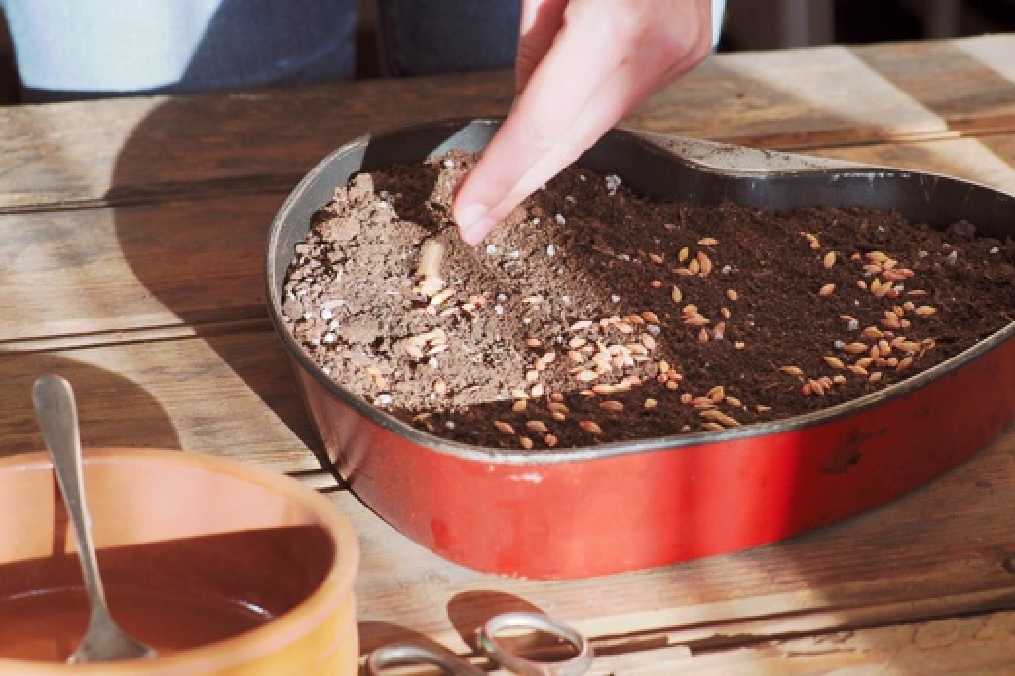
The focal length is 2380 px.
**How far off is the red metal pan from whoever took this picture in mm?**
718

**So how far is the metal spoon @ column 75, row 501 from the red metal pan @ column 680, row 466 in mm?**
180

